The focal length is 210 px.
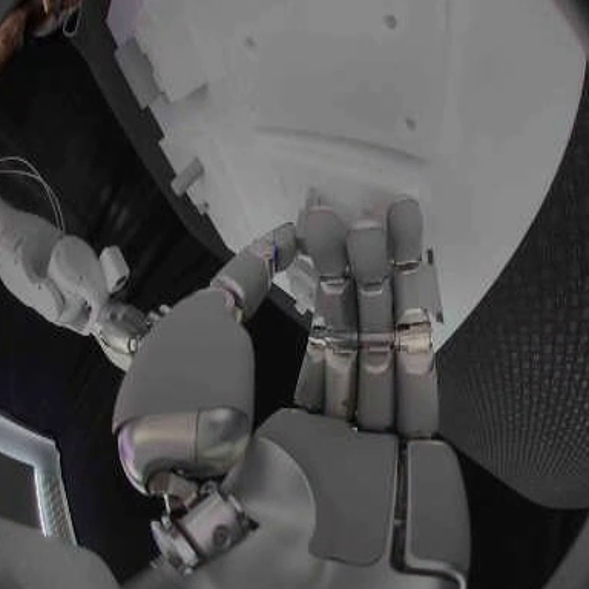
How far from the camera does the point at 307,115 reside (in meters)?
0.089

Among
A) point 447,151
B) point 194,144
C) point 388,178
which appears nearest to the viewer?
point 447,151

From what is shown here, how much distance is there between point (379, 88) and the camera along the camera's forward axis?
0.197 feet

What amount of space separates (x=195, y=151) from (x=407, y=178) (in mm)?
198

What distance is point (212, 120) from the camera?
0.480ft

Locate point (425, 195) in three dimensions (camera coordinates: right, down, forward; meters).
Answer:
(0.062, -0.037, 0.083)

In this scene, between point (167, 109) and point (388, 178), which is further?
point (167, 109)

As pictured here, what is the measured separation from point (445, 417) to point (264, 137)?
13.12 inches

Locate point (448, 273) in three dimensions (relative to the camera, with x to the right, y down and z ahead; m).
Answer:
(0.089, -0.009, 0.102)

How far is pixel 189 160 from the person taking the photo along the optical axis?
0.673ft

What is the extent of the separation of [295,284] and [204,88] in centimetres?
17.8

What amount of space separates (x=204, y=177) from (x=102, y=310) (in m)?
0.224

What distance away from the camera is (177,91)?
11.3cm

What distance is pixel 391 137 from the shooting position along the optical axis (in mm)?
71

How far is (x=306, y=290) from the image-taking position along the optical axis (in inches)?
8.91

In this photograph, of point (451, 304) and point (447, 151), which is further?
point (451, 304)

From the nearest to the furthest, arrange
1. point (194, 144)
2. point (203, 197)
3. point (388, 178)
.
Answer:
point (388, 178), point (194, 144), point (203, 197)

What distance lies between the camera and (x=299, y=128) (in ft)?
0.319

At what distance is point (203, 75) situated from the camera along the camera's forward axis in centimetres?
11.1

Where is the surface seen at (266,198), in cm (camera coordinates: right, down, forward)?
(-2.5, -6.8, 17.8)

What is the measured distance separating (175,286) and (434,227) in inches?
47.10

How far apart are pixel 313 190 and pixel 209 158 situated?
12.2 centimetres

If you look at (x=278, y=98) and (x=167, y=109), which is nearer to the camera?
(x=278, y=98)
